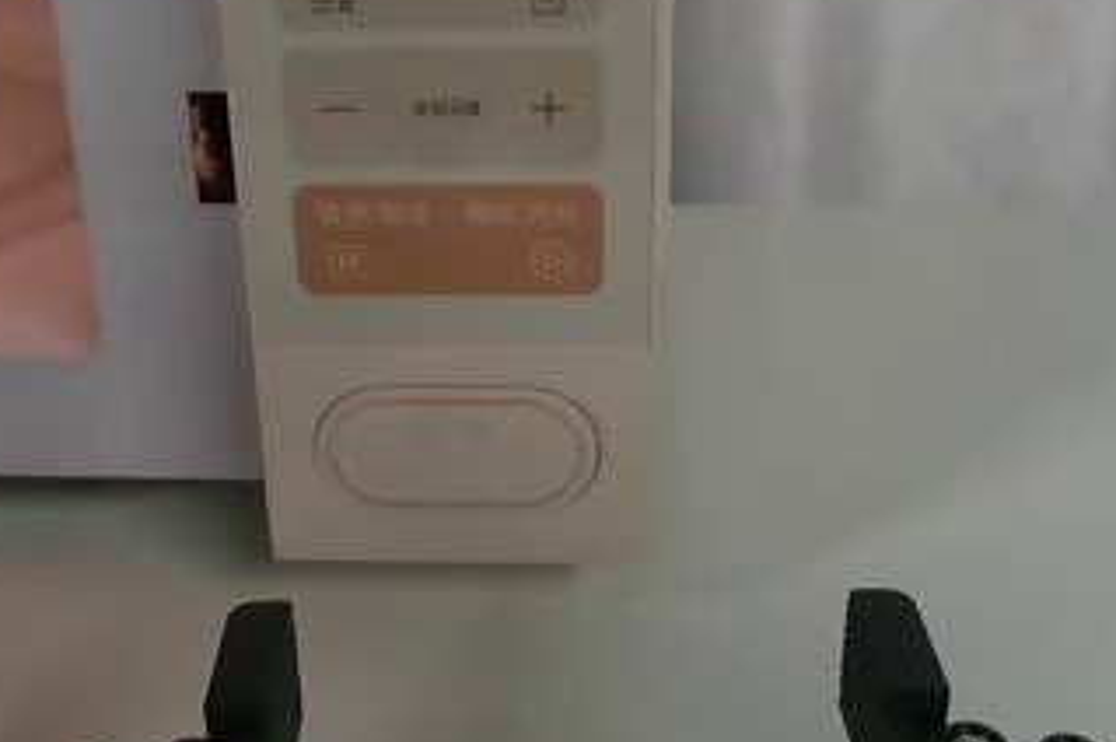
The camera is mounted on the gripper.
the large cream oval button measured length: 5.7 centimeters.
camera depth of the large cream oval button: 28.1 centimeters.
